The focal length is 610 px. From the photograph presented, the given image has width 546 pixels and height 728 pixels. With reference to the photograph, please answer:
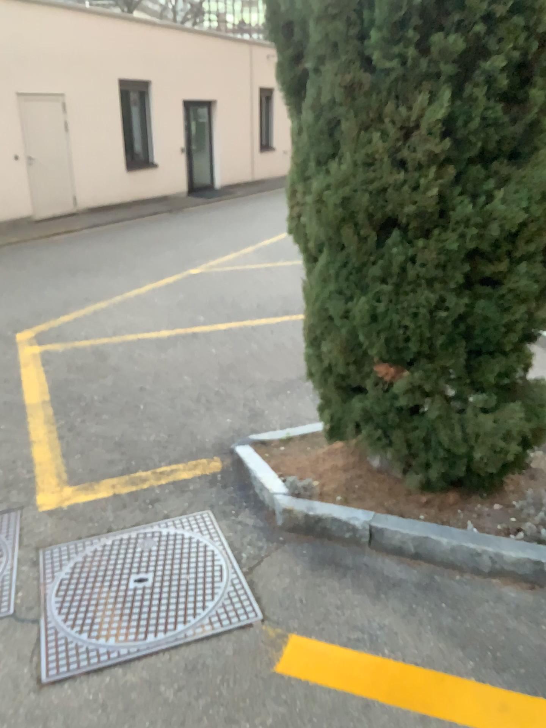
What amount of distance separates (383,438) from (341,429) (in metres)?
0.17

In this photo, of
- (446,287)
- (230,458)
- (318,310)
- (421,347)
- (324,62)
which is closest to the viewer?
(324,62)

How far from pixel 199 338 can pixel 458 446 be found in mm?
2852

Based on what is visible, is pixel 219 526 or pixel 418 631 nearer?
pixel 418 631

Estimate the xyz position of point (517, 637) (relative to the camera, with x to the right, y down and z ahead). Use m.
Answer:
(0.74, 0.85, 1.85)

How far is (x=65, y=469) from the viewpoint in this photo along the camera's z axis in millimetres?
2904

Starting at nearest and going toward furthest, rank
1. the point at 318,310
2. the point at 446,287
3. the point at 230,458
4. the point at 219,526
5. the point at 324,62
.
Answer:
the point at 324,62 → the point at 446,287 → the point at 318,310 → the point at 219,526 → the point at 230,458

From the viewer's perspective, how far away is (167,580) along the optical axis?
84.8 inches

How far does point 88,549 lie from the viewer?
233 centimetres

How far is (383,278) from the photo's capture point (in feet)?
6.47

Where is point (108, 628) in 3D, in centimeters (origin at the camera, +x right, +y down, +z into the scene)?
(-52, 86, 195)

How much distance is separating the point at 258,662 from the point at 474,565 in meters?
0.81

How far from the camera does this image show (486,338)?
2096 millimetres

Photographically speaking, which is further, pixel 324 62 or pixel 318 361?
pixel 318 361

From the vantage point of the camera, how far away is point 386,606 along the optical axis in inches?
78.1

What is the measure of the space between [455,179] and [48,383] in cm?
294

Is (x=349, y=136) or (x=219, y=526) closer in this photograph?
(x=349, y=136)

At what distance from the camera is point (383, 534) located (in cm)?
222

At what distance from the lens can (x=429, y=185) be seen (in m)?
1.84

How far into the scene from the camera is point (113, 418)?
3445 millimetres

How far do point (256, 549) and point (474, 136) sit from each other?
1607 millimetres

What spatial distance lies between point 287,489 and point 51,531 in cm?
96

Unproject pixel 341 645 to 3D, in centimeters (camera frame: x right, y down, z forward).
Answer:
(21, 87, 184)
